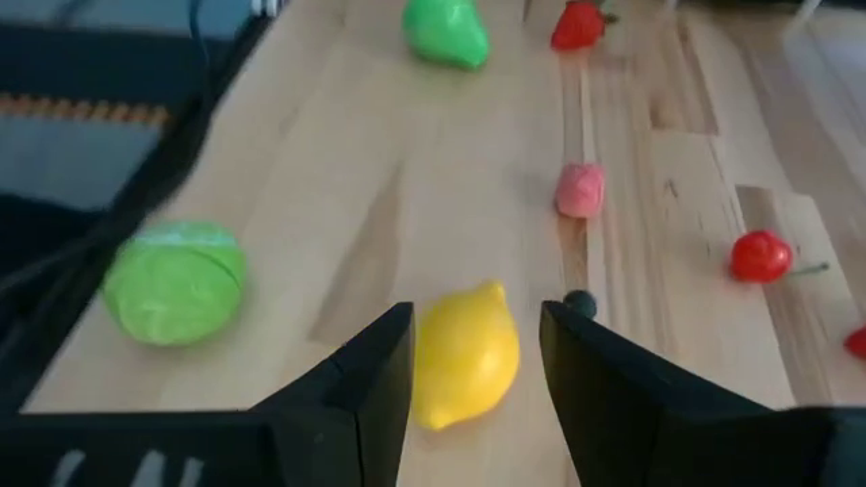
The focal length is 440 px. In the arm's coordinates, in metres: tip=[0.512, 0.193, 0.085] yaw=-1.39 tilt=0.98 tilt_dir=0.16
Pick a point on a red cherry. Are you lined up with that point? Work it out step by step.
Red cherry: at (762, 256)
Where the gripper would land if lowered vertically: (469, 389)
Gap right in the picture ≈ 0.142 m
Gap up in the picture ≈ 0.067 m
Picture right, in the arm's axes = (cos(yaw), sin(yaw)) = (cos(-1.39), sin(-1.39)) = (0.180, -0.984)
Picture up, in the arm's axes = (-sin(yaw), cos(yaw)) = (0.984, 0.180)
Move = gap right × picture right + gap up × picture up = 0.142 × (0.180, -0.984) + 0.067 × (0.984, 0.180) = (0.091, -0.128) m
Goal = tip + move = (0.512, 0.193) + (0.091, -0.128) = (0.603, 0.065) m
Distance to move = √(0.091² + (-0.128)²) = 0.157 m
Lined up (within 0.02 m)? 0.157 ≥ 0.02, so no
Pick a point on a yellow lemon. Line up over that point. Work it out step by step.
Yellow lemon: at (467, 344)
Where the gripper would land if lowered vertically: (469, 389)
Gap right in the picture ≈ 0.000 m
Gap up in the picture ≈ 0.014 m
Picture right, in the arm's axes = (cos(yaw), sin(yaw)) = (cos(-1.39), sin(-1.39)) = (0.180, -0.984)
Picture up, in the arm's axes = (-sin(yaw), cos(yaw)) = (0.984, 0.180)
Move = gap right × picture right + gap up × picture up = 0.000 × (0.180, -0.984) + 0.014 × (0.984, 0.180) = (0.014, 0.003) m
Goal = tip + move = (0.512, 0.193) + (0.014, 0.003) = (0.526, 0.196) m
Distance to move = √(0.014² + 0.003²) = 0.014 m
Lined up already (within 0.02 m)? 0.014 < 0.02, so yes
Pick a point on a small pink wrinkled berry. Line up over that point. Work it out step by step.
Small pink wrinkled berry: at (582, 177)
Where the gripper would land if lowered vertically: (469, 389)
Gap right in the picture ≈ 0.062 m
Gap up in the picture ≈ 0.109 m
Picture right, in the arm's axes = (cos(yaw), sin(yaw)) = (cos(-1.39), sin(-1.39)) = (0.180, -0.984)
Picture up, in the arm's axes = (-sin(yaw), cos(yaw)) = (0.984, 0.180)
Move = gap right × picture right + gap up × picture up = 0.062 × (0.180, -0.984) + 0.109 × (0.984, 0.180) = (0.118, -0.041) m
Goal = tip + move = (0.512, 0.193) + (0.118, -0.041) = (0.630, 0.152) m
Distance to move = √(0.118² + (-0.041)²) = 0.125 m
Lined up already (within 0.02 m)? 0.125 ≥ 0.02, so no
